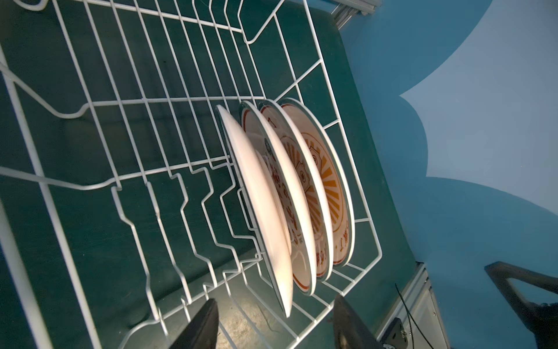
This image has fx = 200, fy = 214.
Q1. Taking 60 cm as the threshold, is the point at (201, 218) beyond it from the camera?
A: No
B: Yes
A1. A: No

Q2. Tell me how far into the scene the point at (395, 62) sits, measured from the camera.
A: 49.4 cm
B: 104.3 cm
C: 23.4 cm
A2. A: 49.4 cm

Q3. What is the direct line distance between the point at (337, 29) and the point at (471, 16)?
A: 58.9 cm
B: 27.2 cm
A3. B: 27.2 cm

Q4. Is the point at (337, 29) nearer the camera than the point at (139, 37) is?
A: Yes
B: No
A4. B: No

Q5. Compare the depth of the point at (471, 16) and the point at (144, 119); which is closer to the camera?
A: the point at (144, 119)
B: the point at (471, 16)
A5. A: the point at (144, 119)

